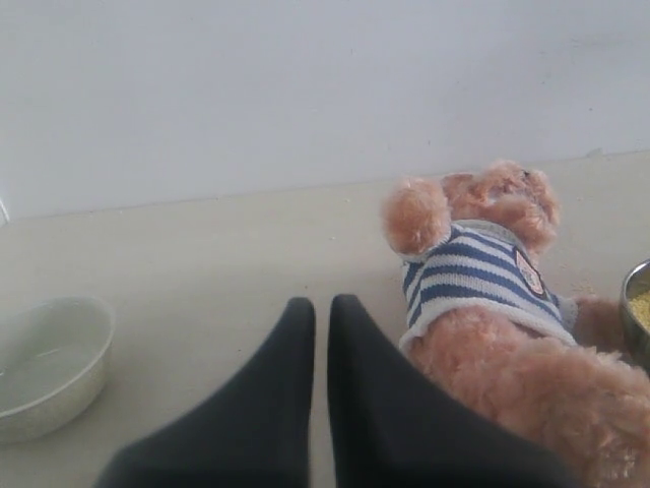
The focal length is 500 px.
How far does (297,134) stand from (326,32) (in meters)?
0.145

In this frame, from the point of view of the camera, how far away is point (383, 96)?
695 mm

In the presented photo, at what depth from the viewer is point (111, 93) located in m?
0.682

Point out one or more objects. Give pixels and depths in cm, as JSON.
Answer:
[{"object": "white empty bowl", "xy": [46, 366], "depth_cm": 42.5}]

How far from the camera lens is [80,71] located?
2.191 ft

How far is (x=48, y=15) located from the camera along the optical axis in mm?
632

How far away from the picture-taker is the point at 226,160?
0.735m

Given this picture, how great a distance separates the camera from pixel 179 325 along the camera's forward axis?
47.7cm

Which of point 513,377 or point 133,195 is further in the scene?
point 133,195

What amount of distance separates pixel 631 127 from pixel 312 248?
0.506 metres

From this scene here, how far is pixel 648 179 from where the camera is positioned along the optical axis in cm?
65.4

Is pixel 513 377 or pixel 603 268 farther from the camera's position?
pixel 603 268

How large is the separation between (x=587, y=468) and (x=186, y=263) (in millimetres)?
477

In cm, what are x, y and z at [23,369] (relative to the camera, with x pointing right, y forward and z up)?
(-25.0, 42.1, -12.3)

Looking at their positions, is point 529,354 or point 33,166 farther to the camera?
point 33,166

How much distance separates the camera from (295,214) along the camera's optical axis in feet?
2.234

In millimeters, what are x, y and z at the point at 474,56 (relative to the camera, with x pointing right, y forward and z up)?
(202, 672, 220)

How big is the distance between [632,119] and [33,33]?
82.0 centimetres
